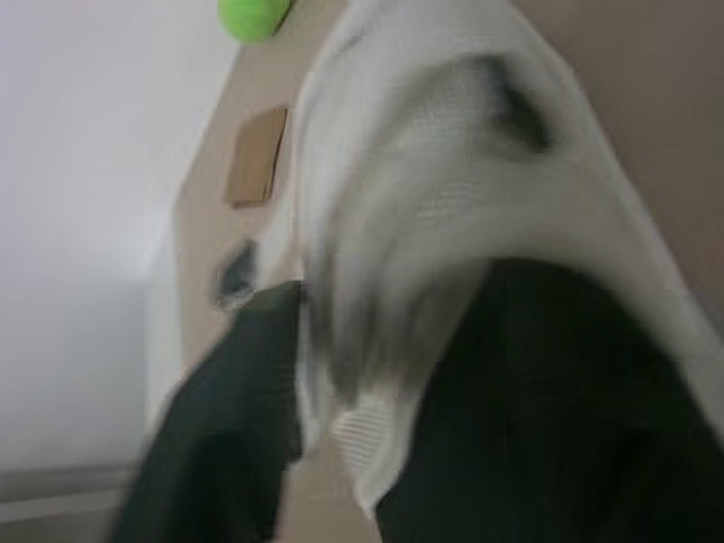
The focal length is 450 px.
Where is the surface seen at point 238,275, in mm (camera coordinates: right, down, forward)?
(-87, 2, 305)

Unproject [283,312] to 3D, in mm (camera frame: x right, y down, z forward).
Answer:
(-15, 7, 80)

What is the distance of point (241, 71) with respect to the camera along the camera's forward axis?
0.38 meters

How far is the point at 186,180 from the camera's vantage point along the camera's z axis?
0.47 meters

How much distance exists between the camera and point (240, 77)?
37.9cm

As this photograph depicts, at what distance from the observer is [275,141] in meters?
0.29

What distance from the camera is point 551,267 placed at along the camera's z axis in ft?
0.25

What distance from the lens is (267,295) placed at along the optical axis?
8.3cm

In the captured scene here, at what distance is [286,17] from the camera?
1.035 ft

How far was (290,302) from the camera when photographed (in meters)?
0.08

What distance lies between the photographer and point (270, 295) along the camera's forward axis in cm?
8.4
